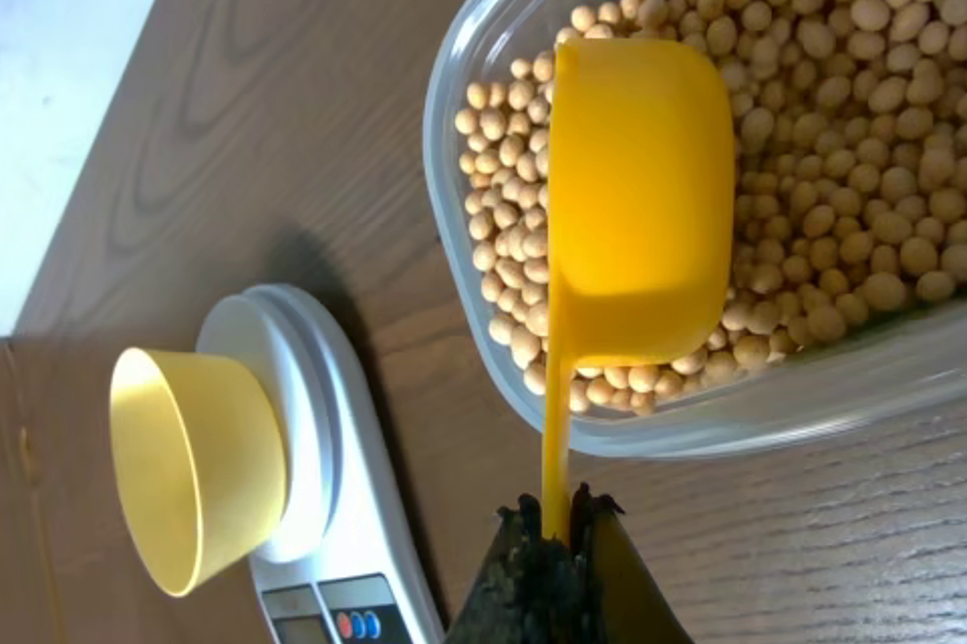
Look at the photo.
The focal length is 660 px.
* **the scoop at x=641, y=168 relative to gripper (centimetres; use signs: + is left and down and forward):** -1.6, -5.1, 3.3
* **forward distance from the gripper tips along the tool axis to the tub at x=450, y=149 (centimetres):** 9.8
* **sideways offset of the tub at x=450, y=149 from fingertips (centimetres; use signs: + is left):** 2.3
